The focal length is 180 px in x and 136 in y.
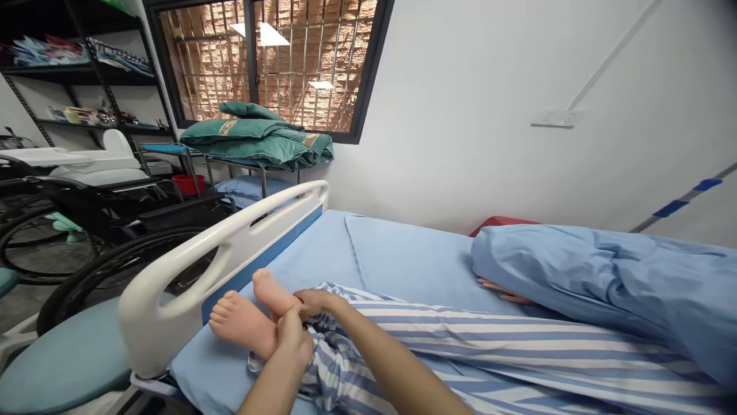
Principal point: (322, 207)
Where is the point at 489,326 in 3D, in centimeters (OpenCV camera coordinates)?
(34.6, 32.7, 37.0)

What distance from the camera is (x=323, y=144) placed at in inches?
44.75

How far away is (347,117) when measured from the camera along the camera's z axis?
1962mm

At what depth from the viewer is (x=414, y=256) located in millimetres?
687

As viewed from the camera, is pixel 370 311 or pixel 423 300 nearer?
pixel 370 311

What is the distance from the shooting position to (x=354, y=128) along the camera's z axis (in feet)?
4.048

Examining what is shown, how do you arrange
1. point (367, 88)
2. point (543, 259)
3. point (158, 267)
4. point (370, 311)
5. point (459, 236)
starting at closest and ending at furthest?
point (158, 267), point (370, 311), point (543, 259), point (459, 236), point (367, 88)

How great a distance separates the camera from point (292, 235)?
684 millimetres

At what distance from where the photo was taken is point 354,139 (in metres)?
1.242

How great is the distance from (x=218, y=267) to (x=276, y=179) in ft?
3.770

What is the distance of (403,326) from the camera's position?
36.6 cm

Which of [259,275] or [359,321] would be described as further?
[259,275]

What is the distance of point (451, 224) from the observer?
1.261 meters

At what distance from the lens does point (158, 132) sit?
177.5 centimetres

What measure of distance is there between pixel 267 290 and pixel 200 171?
2.287 meters

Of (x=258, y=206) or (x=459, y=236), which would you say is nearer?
(x=258, y=206)

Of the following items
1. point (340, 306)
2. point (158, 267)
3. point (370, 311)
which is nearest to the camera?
point (158, 267)

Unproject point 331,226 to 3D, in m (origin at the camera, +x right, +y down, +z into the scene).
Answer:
(0.043, 0.123, 0.854)

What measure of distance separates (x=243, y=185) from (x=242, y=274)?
1155mm

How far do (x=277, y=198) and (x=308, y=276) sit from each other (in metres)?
0.334

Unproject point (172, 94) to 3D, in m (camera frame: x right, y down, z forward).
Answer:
(-1.329, -1.322, 1.582)

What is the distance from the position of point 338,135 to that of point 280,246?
1.153 m

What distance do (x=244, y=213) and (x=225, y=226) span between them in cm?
6.0
